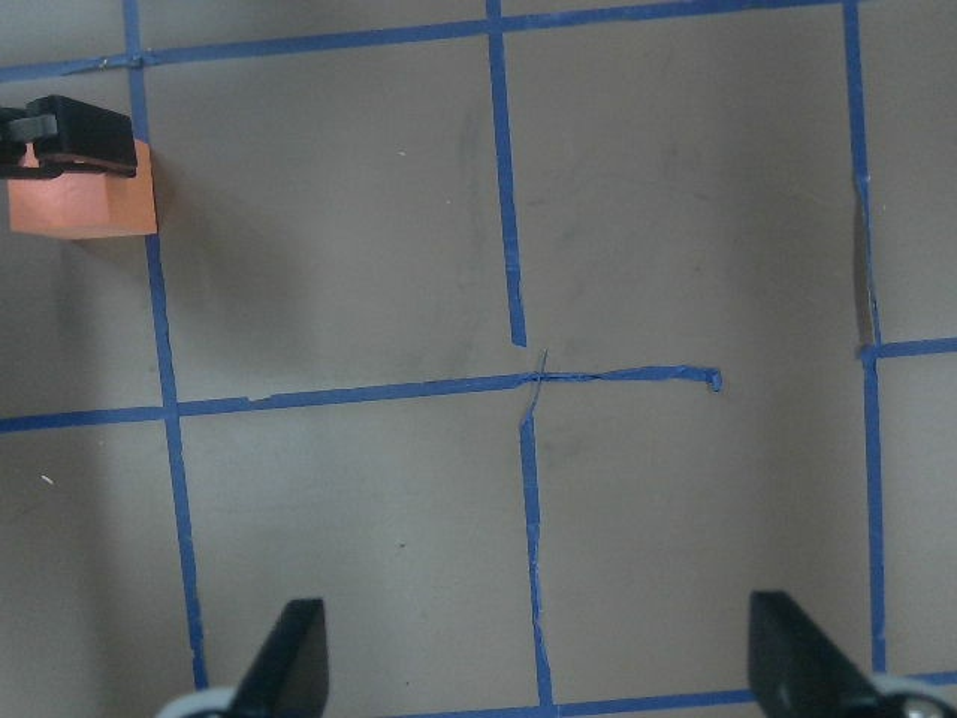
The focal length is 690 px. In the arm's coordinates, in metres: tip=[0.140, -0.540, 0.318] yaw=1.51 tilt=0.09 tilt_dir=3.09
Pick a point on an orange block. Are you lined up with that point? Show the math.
Orange block: pixel (71, 205)
Going straight down, the gripper lands at: (504, 439)
Error right in the picture ≈ -0.256 m
Error up in the picture ≈ 0.155 m
Picture right, in the arm's axes = (cos(yaw), sin(yaw)) = (cos(1.51), sin(1.51)) = (0.061, 0.998)
Picture up, in the arm's axes = (-sin(yaw), cos(yaw)) = (-0.998, 0.061)
Move = error right × picture right + error up × picture up = -0.256 × (0.061, 0.998) + 0.155 × (-0.998, 0.061) = (-0.170, -0.246) m
Goal = tip + move = (0.140, -0.540) + (-0.170, -0.246) = (-0.030, -0.786) m
Length of the move = √((-0.170)² + (-0.246)²) = 0.299 m
Lined up (within 0.02 m)? 0.299 ≥ 0.02, so no
